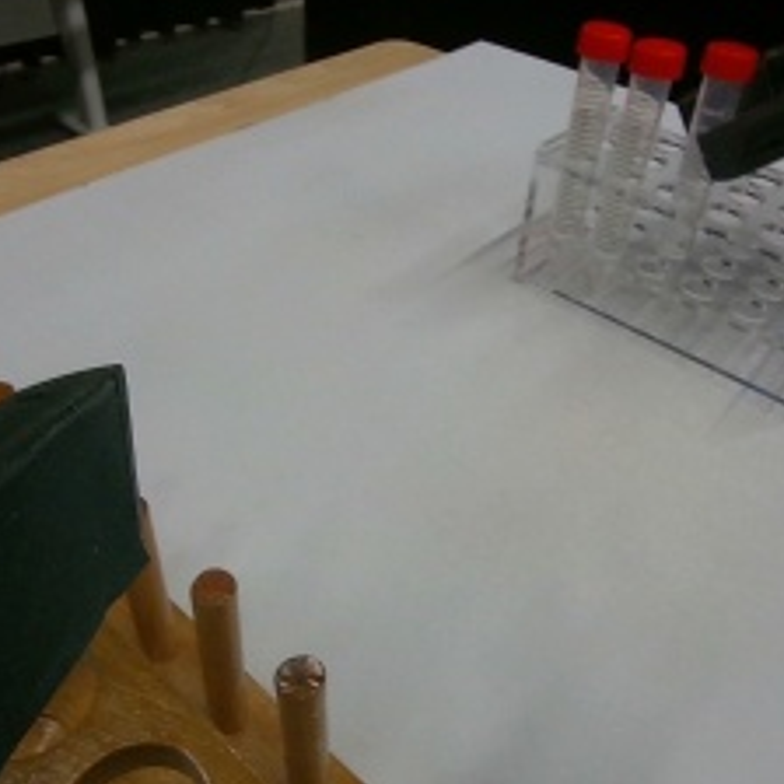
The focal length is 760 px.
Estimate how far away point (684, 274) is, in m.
0.347
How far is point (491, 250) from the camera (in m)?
0.420
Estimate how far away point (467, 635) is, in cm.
24.1
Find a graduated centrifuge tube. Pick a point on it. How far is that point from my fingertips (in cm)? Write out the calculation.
Where the fingertips would meet: at (498, 419), depth: about 11.4 cm
Graduated centrifuge tube: at (659, 57), depth: about 30.6 cm
Ahead = object depth - fingertip depth = 30.6 - 11.4 = 19.2 cm
Right of the fingertips: about 8.2 cm
Down from the fingertips: about -13.3 cm
Straight-line distance = sqrt(ahead^2 + right^2 + down^2) = sqrt(19.2^2 + 8.2^2 + (-13.3)^2) = 24.8 cm
